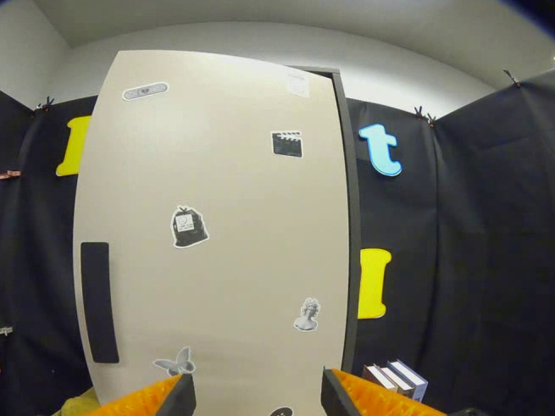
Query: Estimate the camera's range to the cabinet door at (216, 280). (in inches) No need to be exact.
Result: Somewhere near 4 inches.
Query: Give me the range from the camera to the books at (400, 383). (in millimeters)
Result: The depth is 159 millimeters.
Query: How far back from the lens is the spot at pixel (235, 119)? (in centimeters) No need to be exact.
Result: 13 centimeters from the camera.
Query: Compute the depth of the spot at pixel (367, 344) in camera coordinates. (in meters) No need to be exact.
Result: I'd say 0.32 meters.
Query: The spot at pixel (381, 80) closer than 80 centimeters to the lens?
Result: Yes
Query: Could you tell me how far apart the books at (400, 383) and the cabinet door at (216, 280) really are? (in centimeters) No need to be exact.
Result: approx 18 centimeters
